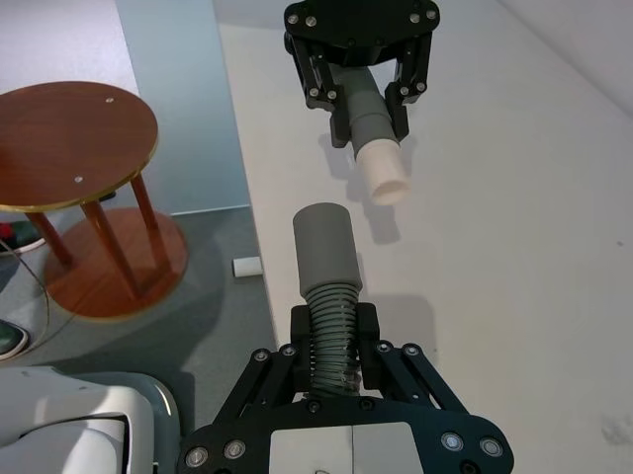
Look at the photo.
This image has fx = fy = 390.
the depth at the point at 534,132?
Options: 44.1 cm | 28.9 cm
44.1 cm
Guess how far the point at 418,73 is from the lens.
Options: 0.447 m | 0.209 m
0.209 m
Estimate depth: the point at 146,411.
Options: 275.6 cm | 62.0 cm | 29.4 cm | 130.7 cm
62.0 cm
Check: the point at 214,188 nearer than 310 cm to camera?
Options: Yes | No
Yes
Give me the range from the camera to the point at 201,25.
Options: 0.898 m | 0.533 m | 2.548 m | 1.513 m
0.898 m
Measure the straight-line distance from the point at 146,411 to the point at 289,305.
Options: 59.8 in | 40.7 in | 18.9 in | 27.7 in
18.9 in
